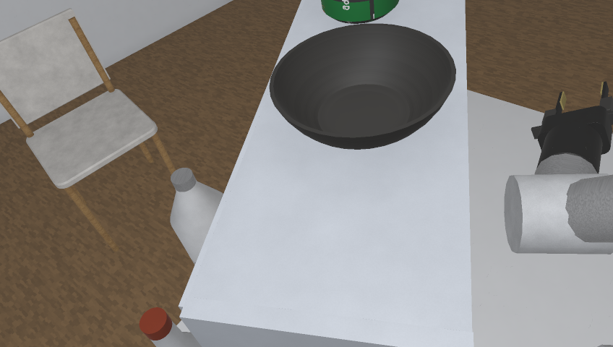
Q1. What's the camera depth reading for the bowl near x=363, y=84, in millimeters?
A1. 390

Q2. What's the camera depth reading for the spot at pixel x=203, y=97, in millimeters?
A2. 2796

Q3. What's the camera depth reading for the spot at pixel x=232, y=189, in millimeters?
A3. 341

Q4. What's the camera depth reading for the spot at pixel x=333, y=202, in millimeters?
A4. 319

